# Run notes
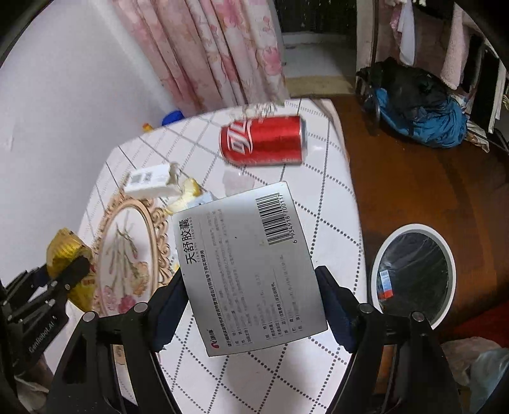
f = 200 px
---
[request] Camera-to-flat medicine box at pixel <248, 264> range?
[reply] 9.3 centimetres.
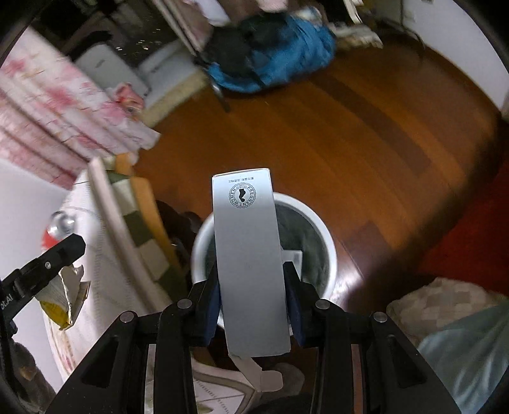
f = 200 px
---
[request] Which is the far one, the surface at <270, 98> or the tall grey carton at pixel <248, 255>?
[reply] The surface at <270, 98>.
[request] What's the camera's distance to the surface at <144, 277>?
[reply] 28.5 centimetres.
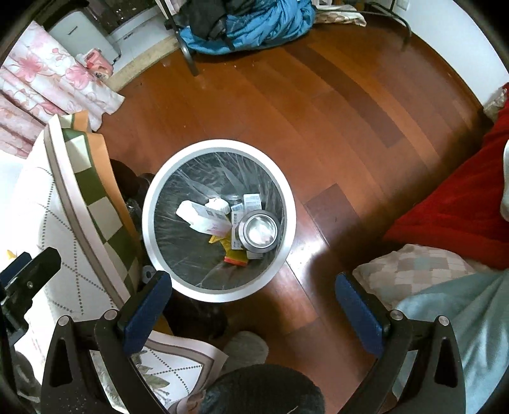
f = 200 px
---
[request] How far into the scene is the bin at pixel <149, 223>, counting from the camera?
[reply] 29.4 centimetres.
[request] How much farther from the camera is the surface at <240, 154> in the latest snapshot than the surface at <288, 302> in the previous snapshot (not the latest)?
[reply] 19.5 centimetres.
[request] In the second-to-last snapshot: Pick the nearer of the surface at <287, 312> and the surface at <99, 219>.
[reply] The surface at <287, 312>.
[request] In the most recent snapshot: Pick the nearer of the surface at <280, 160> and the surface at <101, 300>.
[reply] The surface at <101, 300>.
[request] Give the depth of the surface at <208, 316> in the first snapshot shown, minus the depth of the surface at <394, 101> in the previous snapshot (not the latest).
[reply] -46.7 centimetres.
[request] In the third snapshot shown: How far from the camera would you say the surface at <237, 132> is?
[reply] 58.1 centimetres.
